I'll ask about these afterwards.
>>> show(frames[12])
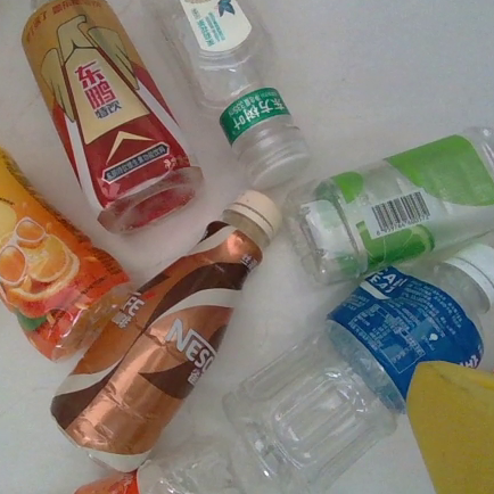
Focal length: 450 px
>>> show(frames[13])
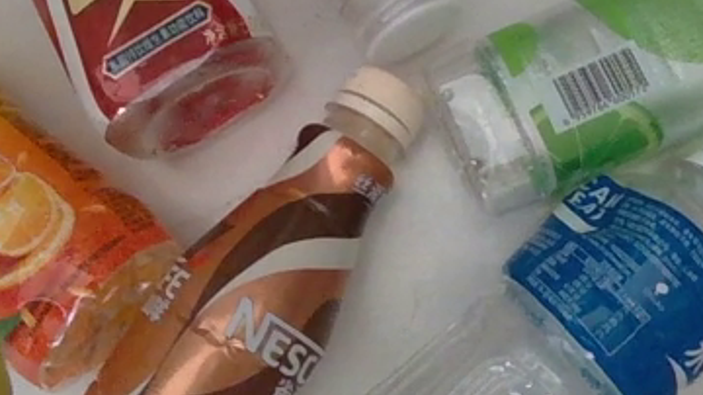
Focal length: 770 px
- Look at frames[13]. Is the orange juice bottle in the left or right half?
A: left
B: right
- A
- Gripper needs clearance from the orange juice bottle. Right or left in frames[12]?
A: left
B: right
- B
